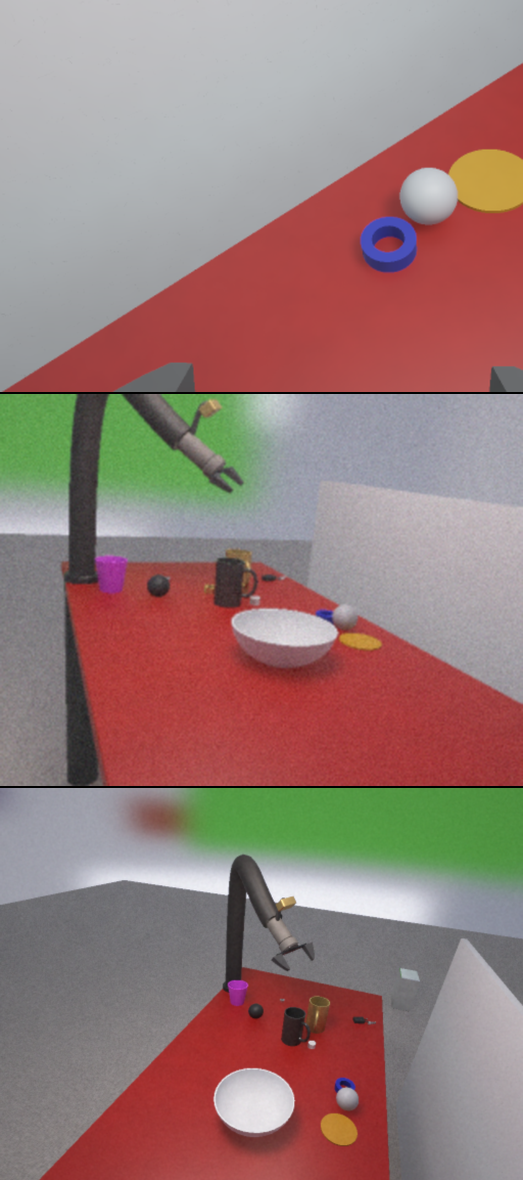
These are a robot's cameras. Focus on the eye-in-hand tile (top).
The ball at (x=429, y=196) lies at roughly 48.5 centimeters from the camera.
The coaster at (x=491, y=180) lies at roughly 53.5 centimeters from the camera.
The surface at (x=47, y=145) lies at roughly 65.3 centimeters from the camera.
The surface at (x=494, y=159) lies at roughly 55.2 centimeters from the camera.
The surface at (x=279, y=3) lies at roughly 69.1 centimeters from the camera.
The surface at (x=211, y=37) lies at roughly 67.3 centimeters from the camera.
